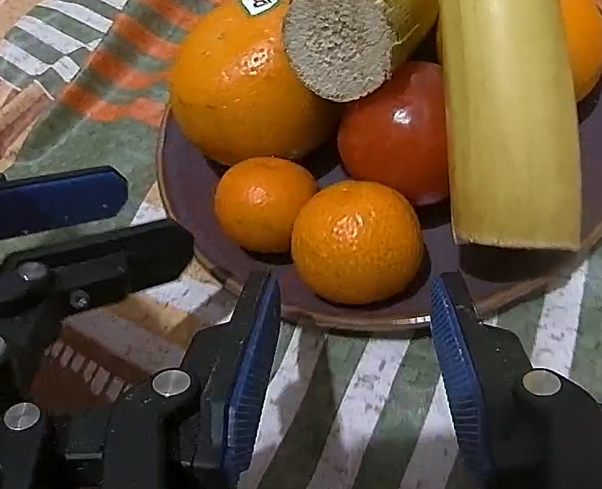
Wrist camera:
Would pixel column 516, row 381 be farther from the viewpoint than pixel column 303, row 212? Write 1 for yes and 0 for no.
0

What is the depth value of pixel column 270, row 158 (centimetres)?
16.5

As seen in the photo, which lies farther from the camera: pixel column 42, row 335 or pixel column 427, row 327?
pixel column 427, row 327

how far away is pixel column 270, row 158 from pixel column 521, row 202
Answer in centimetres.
8.4

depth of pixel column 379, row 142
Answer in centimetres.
14.4

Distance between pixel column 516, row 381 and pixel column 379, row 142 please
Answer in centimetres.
8.5

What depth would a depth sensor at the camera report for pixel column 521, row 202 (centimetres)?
11.3

